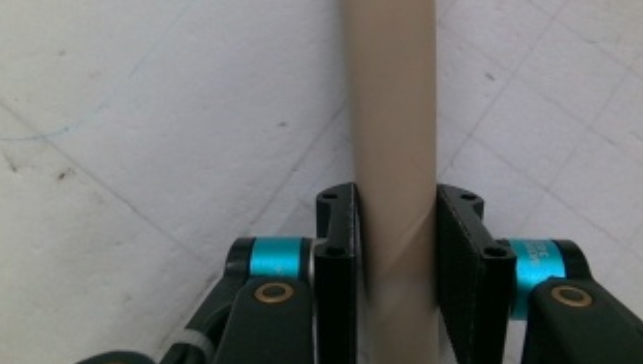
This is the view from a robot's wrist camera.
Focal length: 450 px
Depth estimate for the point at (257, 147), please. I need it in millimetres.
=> 116mm
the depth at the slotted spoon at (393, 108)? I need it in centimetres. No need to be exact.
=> 8cm
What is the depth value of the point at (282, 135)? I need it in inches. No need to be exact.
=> 5in
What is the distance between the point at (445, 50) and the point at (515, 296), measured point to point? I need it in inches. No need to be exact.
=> 3in
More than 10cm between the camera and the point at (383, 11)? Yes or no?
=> No
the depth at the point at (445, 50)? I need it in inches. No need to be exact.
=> 5in
